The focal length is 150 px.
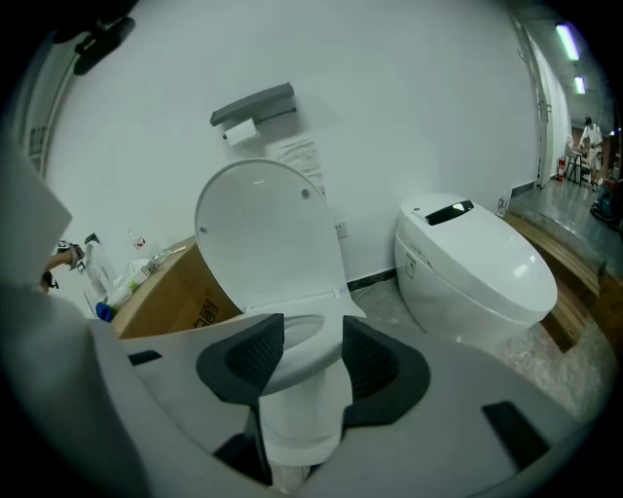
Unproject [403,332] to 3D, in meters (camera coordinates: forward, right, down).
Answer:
(0.065, 0.048, 0.047)

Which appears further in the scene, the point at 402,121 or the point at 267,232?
the point at 402,121

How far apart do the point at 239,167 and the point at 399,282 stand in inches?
33.86

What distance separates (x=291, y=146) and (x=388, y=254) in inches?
29.80

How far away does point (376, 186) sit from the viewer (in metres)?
0.599

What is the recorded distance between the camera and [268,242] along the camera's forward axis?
1.131ft

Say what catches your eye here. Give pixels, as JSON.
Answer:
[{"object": "paper holder", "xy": [252, 106]}]

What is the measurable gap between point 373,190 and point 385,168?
11.0 cm

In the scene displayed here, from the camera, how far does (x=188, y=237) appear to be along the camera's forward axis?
0.631 meters

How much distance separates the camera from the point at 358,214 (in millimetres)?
661

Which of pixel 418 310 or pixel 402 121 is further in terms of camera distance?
pixel 418 310

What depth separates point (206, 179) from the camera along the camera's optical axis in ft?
1.682

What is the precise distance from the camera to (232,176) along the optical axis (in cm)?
28.0

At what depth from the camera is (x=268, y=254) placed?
358 mm

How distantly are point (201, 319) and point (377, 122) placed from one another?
1022 mm

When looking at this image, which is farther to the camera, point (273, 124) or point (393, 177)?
point (393, 177)

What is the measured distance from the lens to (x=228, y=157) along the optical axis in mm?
483

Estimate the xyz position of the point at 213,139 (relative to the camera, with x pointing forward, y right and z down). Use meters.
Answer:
(0.436, -0.390, -0.409)
